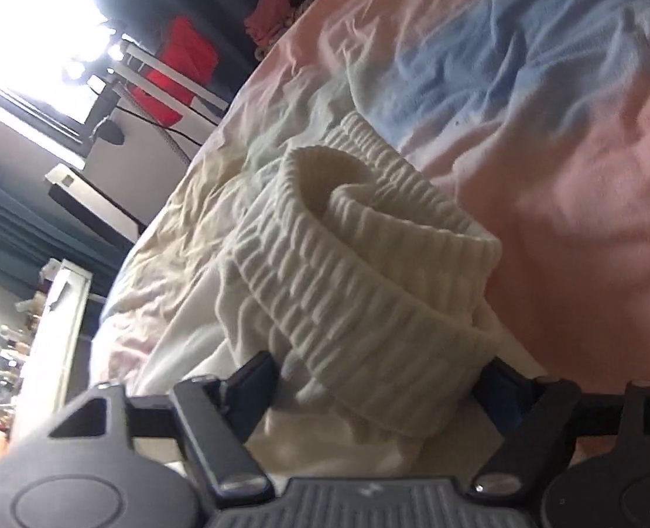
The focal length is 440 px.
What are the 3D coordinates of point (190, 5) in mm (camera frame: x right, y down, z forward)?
(-526, -945, 1356)

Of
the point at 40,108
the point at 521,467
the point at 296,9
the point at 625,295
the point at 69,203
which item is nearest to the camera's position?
the point at 521,467

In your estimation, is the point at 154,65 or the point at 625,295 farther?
the point at 154,65

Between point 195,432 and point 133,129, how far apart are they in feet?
6.20

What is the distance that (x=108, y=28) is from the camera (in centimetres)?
113.7

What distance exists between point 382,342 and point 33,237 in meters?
2.15

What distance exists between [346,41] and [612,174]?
399 mm

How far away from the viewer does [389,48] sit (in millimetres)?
419

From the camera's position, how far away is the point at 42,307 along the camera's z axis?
1652mm

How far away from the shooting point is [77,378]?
1.82 metres

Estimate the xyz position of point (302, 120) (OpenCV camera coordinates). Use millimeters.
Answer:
(-29, -168, 492)

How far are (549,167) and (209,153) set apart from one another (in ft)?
1.81

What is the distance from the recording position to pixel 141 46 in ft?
3.94

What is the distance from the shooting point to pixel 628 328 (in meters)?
0.15

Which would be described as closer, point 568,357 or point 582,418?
point 582,418

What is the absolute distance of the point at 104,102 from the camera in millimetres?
1658

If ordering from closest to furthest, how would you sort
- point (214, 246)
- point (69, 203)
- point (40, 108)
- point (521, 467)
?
point (521, 467) → point (214, 246) → point (69, 203) → point (40, 108)

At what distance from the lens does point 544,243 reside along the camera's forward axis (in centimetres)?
19.9

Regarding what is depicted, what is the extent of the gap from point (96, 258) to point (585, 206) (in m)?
2.08

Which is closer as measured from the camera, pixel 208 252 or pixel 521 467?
pixel 521 467

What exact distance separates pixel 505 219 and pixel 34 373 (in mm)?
1606

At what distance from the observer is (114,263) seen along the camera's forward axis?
1926mm

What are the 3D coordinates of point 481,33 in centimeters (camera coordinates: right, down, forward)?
(13.1, -20.1, 32.3)
